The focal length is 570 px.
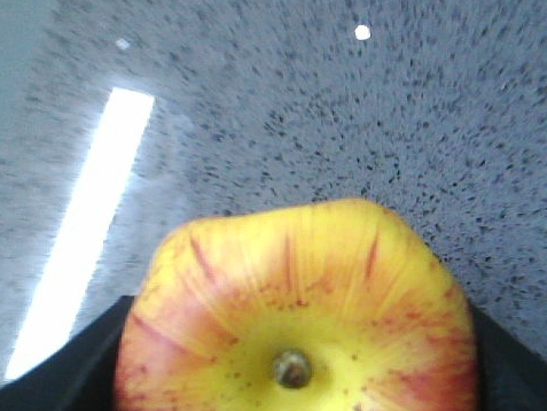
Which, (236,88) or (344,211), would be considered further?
(236,88)

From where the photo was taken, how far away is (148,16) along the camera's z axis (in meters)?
0.247

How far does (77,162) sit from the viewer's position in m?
0.236

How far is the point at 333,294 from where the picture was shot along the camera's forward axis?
0.313ft

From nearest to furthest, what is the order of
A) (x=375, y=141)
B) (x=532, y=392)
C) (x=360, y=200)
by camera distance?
(x=532, y=392) → (x=360, y=200) → (x=375, y=141)

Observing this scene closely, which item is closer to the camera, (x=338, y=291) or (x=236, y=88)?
(x=338, y=291)

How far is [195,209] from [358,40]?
0.097 meters

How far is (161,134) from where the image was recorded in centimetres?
23.5

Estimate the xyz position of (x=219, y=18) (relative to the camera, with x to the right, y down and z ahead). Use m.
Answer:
(-0.023, -0.080, 0.244)

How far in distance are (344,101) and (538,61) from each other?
8.0 centimetres

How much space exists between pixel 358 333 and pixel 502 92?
0.165 m

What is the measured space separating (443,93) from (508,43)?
3.5 centimetres

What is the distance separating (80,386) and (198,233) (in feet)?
0.099

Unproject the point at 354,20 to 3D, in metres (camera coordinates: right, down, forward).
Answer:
(0.034, -0.078, 0.237)

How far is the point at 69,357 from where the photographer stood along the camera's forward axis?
9.3cm

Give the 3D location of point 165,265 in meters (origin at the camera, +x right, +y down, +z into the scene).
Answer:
(-0.019, 0.010, 0.099)

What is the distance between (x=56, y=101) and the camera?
0.243 m

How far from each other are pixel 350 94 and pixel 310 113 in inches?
0.71

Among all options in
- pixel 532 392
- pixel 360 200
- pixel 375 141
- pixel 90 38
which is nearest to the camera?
pixel 532 392

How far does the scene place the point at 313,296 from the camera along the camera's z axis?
0.314 feet

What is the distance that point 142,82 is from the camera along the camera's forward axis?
0.241m

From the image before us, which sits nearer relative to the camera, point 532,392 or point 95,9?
point 532,392

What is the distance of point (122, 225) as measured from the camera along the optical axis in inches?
8.99
